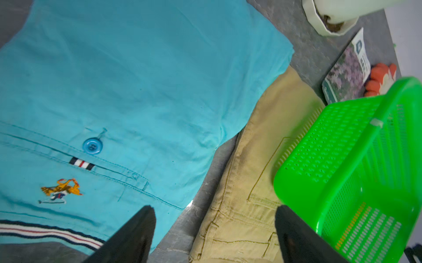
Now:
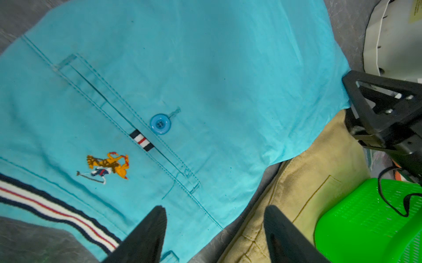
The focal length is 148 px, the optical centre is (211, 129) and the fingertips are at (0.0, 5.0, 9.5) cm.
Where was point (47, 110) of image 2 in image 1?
out of view
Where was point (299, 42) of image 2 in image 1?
[208, 28]
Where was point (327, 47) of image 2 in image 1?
[242, 20]
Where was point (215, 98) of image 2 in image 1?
[137, 109]
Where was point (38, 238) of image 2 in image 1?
[39, 250]
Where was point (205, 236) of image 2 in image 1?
[167, 219]
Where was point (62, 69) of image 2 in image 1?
out of view
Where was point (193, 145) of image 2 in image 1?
[131, 153]
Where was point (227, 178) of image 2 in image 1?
[172, 170]
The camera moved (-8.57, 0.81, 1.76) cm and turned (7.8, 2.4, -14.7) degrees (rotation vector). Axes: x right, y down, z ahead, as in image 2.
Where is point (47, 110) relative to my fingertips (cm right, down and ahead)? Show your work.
Same point in image 1: out of view, so can't triangulate
Estimated depth ≈ 9.3 cm
Right of the camera = (x − centre x) × depth / focal length = (47 − 211) × 9.3 / 148 = -10.3 cm
Down from the camera = (y − centre y) × depth / focal length = (110 − 129) × 9.3 / 148 = -1.2 cm
Offset = (right, down, depth) − fingertips = (-10.3, -1.2, 9.3) − (0.0, 5.0, 9.5) = (-10.3, -6.2, -0.2) cm
Would the fingertips close on that exact spot? no
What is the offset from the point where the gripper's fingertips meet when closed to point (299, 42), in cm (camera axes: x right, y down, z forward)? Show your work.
Same point in image 1: (208, 28)
Lens distortion: small
Without the rotation = (208, 28) rotated by (-7.8, -2.4, 14.7) degrees = (224, 57)
Parallax in x = 224 − 299 = -75 px
Pixels from centre = 224 − 211 = 13 px
Depth = (focal length × move right − pixels from centre × move ahead) / parallax = (148 × (-8.57) − 13 × 1.76) / (-75) = (-1268.36 − 22.88) / (-75) = -1291.24 / (-75) = 17.2 cm
Right of the camera ≈ 10.3 cm
Down from the camera ≈ -9.6 cm
Offset = (right, down, depth) − fingertips = (10.3, -9.6, 17.2) − (0.0, 5.0, 9.5) = (10.3, -14.6, 7.7) cm
Would the fingertips close on that exact spot? no
